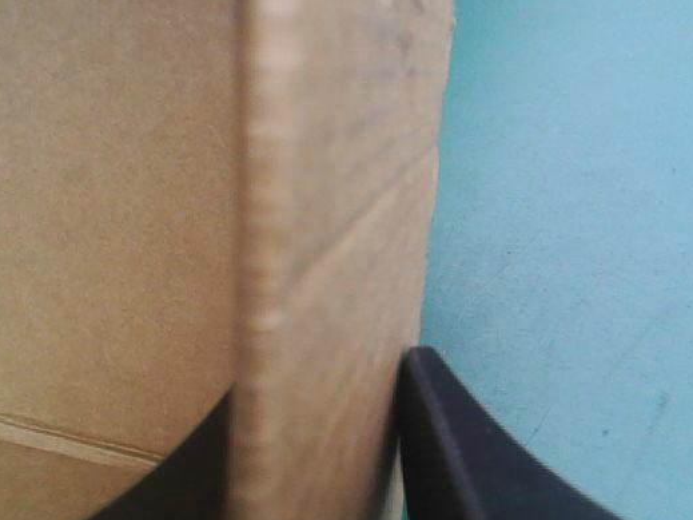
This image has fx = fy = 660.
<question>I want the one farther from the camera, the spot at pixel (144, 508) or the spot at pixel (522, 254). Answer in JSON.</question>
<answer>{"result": "spot at pixel (522, 254)"}</answer>
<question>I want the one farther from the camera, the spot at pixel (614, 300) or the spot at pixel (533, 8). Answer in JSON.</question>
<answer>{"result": "spot at pixel (533, 8)"}</answer>
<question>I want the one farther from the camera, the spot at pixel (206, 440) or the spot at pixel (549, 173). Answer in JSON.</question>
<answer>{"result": "spot at pixel (549, 173)"}</answer>
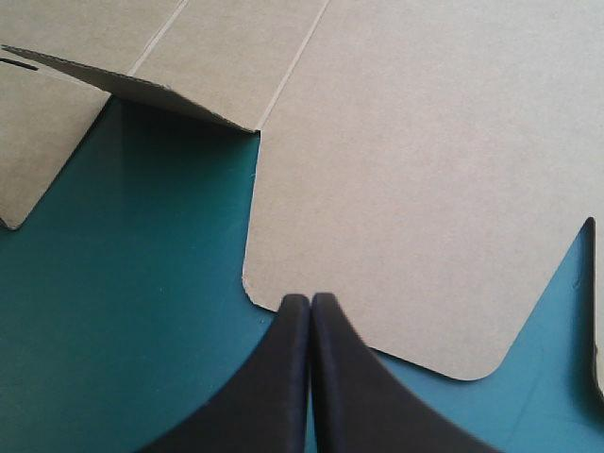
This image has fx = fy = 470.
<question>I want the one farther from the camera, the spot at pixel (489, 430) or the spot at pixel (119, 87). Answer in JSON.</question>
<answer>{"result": "spot at pixel (119, 87)"}</answer>
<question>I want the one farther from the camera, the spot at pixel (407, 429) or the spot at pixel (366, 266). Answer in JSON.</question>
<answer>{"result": "spot at pixel (366, 266)"}</answer>
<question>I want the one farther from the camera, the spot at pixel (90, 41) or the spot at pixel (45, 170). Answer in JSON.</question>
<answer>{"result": "spot at pixel (90, 41)"}</answer>
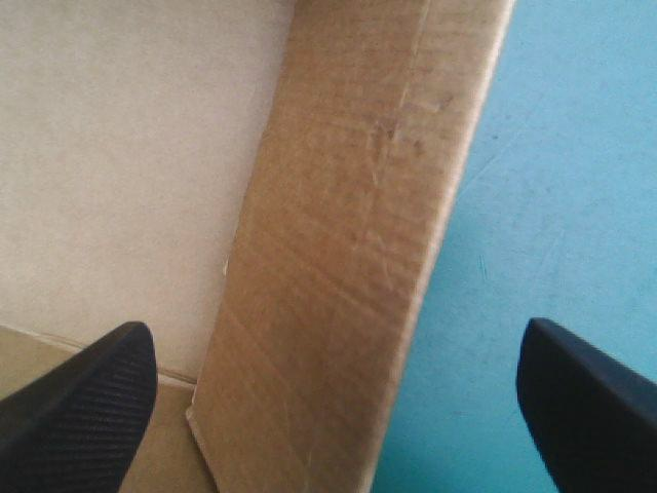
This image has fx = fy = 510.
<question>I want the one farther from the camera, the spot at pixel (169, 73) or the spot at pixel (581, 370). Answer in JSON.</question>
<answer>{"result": "spot at pixel (169, 73)"}</answer>
